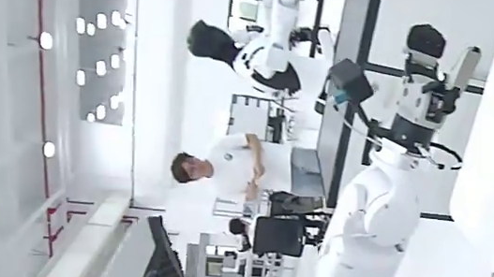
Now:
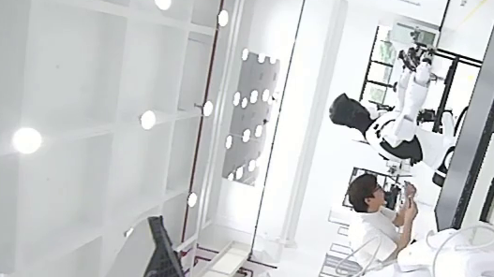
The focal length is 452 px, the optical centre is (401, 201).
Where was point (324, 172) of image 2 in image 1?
[201, 102]
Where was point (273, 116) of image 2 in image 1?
[129, 43]
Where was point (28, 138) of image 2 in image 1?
out of view
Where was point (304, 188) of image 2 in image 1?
[181, 124]
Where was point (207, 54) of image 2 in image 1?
out of view
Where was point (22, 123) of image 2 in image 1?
out of view
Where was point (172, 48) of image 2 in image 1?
out of view
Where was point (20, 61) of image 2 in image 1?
out of view
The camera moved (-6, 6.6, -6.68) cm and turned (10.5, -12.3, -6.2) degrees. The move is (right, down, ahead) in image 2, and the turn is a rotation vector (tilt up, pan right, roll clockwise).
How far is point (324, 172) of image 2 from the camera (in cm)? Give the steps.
Match in image 1: (201, 102)
Lens distortion: small
Without the rotation = (201, 102) rotated by (-10.5, 12.3, 6.2) degrees = (318, 176)
Shift in x = 318 - 324 = -6 px, too small to triangulate
Depth by eye: about 658.1 cm
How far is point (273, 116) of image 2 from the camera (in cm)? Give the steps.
Match in image 1: (129, 43)
Lens distortion: small
Without the rotation = (129, 43) rotated by (-10.5, 12.3, 6.2) degrees = (268, 122)
Shift in y = 122 - 116 = 6 px, too small to triangulate
Depth by eye: about 644.4 cm
